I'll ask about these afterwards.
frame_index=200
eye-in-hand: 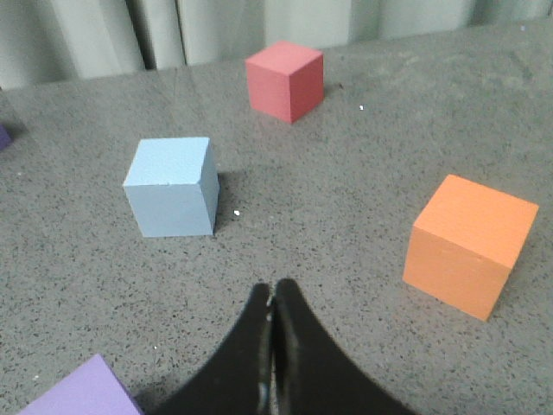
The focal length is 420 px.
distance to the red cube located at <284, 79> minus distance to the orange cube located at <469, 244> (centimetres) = 17.9
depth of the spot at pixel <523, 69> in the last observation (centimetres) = 51.2
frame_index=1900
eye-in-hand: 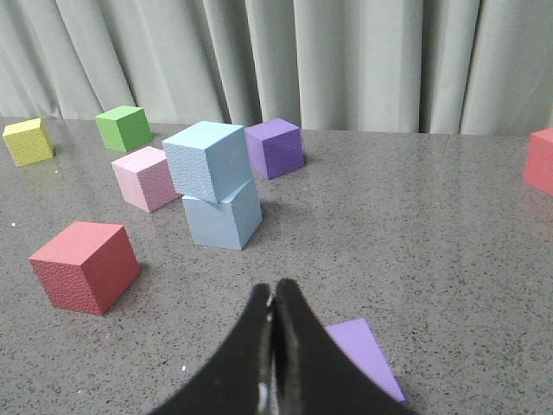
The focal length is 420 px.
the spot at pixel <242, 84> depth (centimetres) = 77.5
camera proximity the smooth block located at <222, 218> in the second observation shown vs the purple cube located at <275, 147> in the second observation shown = smooth block
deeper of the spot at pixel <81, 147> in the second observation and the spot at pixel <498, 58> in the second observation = spot at pixel <81, 147> in the second observation
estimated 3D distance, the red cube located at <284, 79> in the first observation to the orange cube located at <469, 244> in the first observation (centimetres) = 25.5
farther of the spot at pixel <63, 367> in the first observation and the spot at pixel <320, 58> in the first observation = spot at pixel <320, 58> in the first observation
